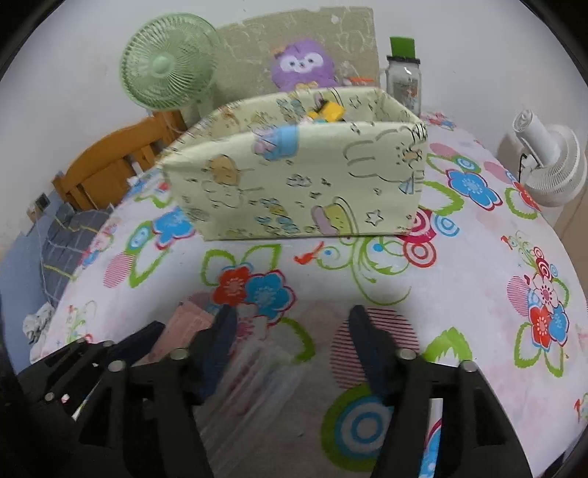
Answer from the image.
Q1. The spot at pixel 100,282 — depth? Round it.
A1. 21 cm

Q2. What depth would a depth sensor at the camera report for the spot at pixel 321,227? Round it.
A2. 18 cm

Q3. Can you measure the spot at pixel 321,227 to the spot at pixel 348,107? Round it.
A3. 16 cm

